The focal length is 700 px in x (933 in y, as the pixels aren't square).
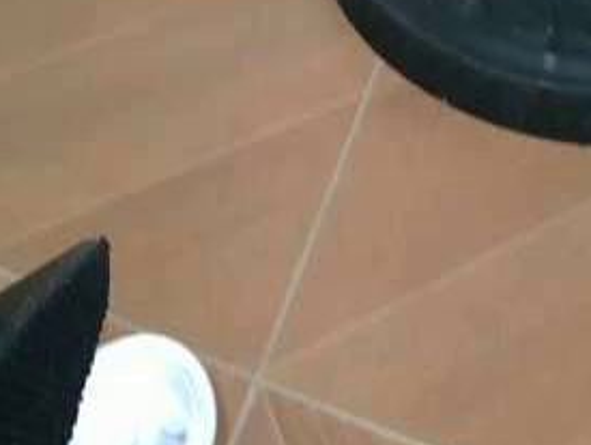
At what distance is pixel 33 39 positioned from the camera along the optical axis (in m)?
0.591

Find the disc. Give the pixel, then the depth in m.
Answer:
(138, 441), 0.390 m

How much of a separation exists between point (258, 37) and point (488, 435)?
1.026ft

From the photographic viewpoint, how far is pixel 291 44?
57.1 centimetres

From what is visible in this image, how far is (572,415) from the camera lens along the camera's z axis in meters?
0.386

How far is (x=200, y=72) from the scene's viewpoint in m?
0.560

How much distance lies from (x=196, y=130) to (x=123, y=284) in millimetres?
114

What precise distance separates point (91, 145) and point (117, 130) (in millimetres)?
20

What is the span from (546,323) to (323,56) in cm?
24.2

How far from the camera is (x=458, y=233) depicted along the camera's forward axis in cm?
45.8

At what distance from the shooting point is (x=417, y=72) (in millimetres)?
528

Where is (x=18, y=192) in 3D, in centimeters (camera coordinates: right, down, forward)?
(-19.4, -1.6, 50.3)

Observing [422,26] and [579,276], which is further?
[422,26]

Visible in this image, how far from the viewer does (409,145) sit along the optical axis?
1.655ft

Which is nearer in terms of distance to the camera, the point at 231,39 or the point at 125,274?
the point at 125,274

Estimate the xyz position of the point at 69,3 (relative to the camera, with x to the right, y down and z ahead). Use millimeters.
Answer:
(-192, -141, 615)

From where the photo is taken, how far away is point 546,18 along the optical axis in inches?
19.72

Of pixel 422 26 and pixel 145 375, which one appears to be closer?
pixel 145 375
